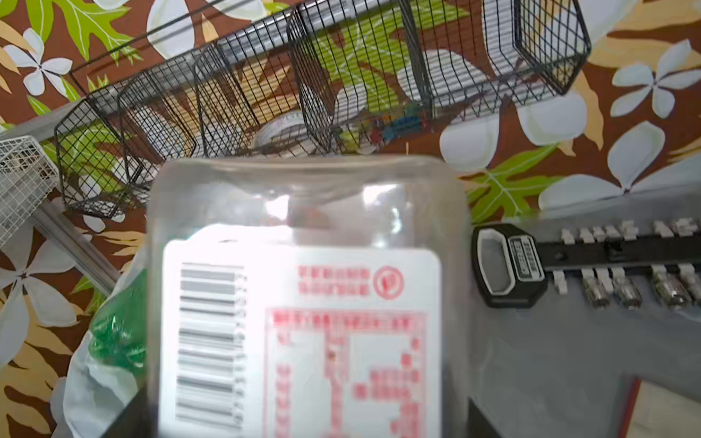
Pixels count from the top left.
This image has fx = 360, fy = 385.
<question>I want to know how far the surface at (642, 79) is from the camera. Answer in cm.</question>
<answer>Approx. 49.1 centimetres.</answer>
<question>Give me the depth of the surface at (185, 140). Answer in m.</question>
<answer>Approx. 0.533 metres.</answer>
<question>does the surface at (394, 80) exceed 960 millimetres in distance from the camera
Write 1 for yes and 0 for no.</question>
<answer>0</answer>
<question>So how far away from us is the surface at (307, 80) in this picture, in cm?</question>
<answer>Approx. 47.1 centimetres.</answer>
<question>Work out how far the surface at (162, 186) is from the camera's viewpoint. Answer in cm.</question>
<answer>Approx. 6.9 centimetres.</answer>
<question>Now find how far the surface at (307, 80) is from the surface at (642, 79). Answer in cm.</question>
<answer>Approx. 41.6 centimetres.</answer>
